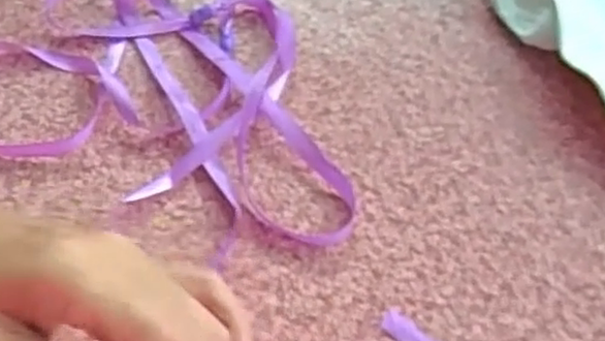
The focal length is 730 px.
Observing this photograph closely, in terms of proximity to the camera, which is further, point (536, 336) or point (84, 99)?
point (84, 99)

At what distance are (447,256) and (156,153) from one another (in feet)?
0.520

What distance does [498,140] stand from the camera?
39.8 centimetres

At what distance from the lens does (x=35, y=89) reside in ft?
1.322

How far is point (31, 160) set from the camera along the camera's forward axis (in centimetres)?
37.8

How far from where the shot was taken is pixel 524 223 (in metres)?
0.374

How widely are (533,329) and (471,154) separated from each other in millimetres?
94

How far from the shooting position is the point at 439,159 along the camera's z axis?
390 mm

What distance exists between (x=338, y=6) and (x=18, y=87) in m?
0.194

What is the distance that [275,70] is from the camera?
0.403 meters

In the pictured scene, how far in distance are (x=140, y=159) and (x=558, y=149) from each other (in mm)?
218

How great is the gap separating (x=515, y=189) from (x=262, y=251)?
0.434ft

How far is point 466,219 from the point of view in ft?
1.229

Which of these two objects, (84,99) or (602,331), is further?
(84,99)

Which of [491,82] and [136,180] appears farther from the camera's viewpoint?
[491,82]

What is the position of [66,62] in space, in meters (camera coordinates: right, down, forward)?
(-0.137, -0.063, 0.411)

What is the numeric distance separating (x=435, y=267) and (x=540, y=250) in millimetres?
52

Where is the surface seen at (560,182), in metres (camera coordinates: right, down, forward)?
(0.129, 0.006, 0.384)

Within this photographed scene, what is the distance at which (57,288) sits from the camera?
227mm

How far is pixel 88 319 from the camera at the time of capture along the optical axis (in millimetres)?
229

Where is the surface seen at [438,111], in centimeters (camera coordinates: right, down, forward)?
(7.2, -3.2, 40.4)
